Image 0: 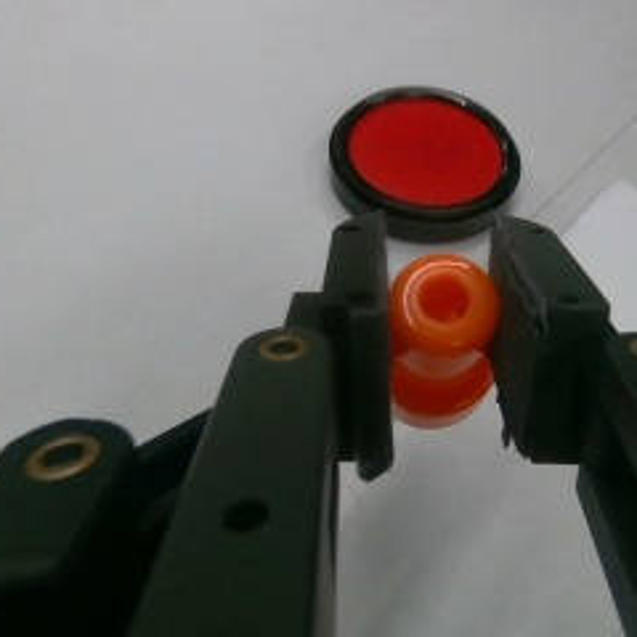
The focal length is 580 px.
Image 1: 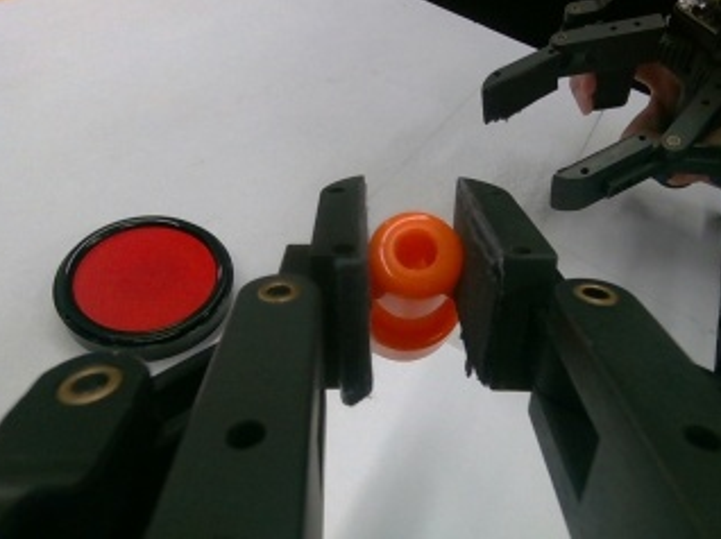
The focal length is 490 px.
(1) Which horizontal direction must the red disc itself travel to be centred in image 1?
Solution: right
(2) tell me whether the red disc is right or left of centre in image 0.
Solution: right
